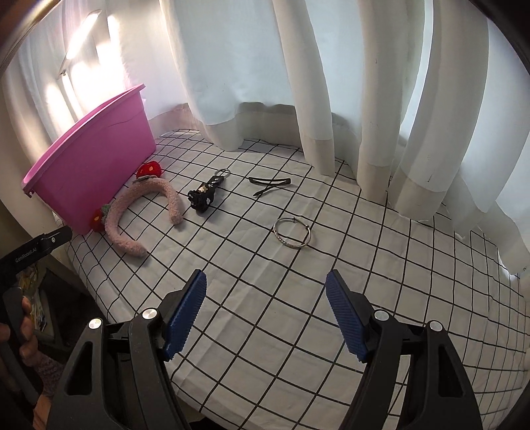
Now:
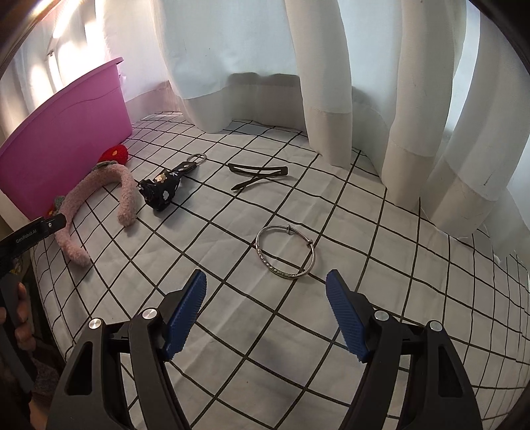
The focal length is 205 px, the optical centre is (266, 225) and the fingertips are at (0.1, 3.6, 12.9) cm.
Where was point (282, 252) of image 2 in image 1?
[290, 233]
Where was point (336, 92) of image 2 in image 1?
[320, 125]
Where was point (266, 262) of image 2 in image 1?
[281, 239]
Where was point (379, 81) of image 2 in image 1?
[353, 110]
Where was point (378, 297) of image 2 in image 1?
[352, 259]
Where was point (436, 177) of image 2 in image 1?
[395, 178]
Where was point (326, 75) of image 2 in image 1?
[313, 114]
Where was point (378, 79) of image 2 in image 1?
[353, 109]
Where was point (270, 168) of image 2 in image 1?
[278, 179]
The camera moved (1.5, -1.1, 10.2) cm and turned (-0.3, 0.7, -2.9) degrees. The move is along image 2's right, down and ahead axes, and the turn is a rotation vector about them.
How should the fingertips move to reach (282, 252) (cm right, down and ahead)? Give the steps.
Same point in image 1: (290, 233)
Lens distortion: small
Without the rotation = (290, 233) rotated by (0.3, -0.7, 2.9) degrees = (287, 233)
Parallax in y = 233 − 252 = -19 px
Pixels from centre = 233 − 225 = 8 px
Depth = (focal length × move down − pixels from centre × move ahead) ÷ parallax = (205 × (-1.1) − 8 × 10.2) ÷ (-19) = (-225.5 − 81.6) ÷ (-19) = -307.1 ÷ (-19) = 16.2 cm
Right of the camera = (x − centre x) × depth ÷ focal length = (282 − 266) × 16.2 ÷ 205 = 1.3 cm
Down from the camera = (y − centre y) × depth ÷ focal length = (252 − 225) × 16.2 ÷ 205 = 2.1 cm
From the fingertips = (right, down, depth) − fingertips = (1.3, 2.1, 16.2) − (0.1, 3.6, 12.9) = (1.2, -1.5, 3.3) cm
Is that point where the fingertips would close? no
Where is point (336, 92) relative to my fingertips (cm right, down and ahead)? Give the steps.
Same point in image 1: (320, 125)
Lens distortion: too large to triangulate
Estimated depth ≈ 15.7 cm
Right of the camera ≈ 6.7 cm
Down from the camera ≈ -12.8 cm
From the fingertips = (right, down, depth) − fingertips = (6.7, -12.8, 15.7) − (0.1, 3.6, 12.9) = (6.6, -16.4, 2.8) cm
Is that point where the fingertips would close? no
